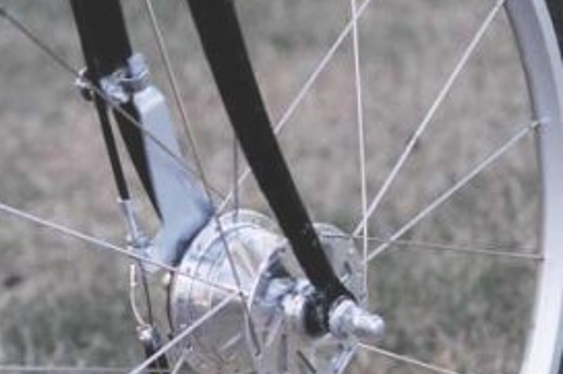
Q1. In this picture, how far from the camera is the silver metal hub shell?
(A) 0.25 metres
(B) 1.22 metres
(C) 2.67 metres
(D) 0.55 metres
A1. B

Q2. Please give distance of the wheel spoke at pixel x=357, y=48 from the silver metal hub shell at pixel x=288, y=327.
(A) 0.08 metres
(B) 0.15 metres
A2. B

